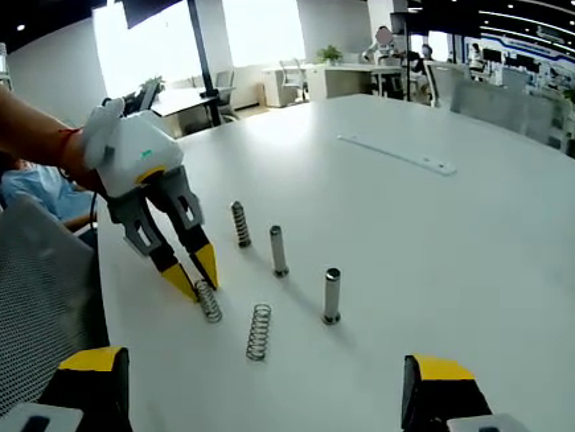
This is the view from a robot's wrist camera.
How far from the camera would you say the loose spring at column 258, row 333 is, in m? Somewhere near 0.234 metres.
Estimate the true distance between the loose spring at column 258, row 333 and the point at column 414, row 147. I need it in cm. About 54.9 centimetres.
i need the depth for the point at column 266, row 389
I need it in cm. 18.9 centimetres, roughly.
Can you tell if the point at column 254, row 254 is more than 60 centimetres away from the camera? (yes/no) no
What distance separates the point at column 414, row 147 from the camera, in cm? Around 59.3 centimetres.
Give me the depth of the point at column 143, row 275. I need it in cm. 31.0 centimetres, roughly.
